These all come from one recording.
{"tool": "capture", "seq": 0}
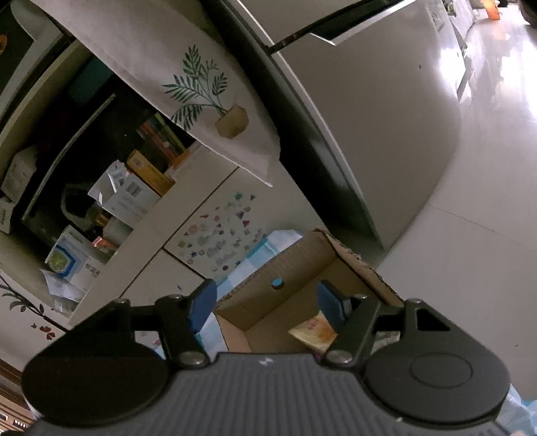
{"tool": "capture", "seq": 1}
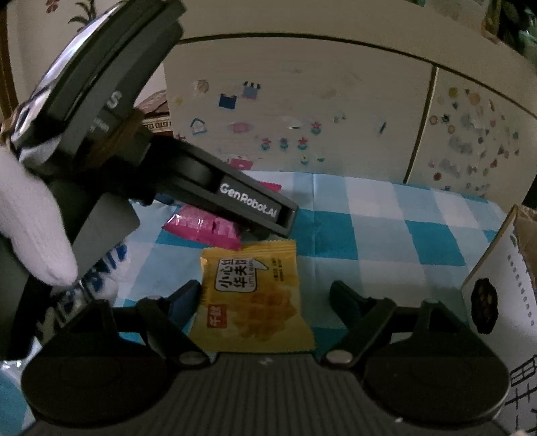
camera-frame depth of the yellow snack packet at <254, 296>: 4.8 inches
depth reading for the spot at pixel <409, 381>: 1.7 inches
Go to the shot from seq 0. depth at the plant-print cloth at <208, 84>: 12.8 inches
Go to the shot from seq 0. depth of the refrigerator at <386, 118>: 16.4 inches
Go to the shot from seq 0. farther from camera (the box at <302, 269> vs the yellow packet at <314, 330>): The box
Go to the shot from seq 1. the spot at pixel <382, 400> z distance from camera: 1.5 inches
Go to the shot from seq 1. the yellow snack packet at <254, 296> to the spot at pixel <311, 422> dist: 3.5 inches
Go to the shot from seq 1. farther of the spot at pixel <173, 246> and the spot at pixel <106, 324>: The spot at pixel <173, 246>
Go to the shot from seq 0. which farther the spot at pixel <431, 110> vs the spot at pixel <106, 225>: The spot at pixel <431, 110>
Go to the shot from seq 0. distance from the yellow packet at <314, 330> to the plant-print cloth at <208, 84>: 14.4 inches
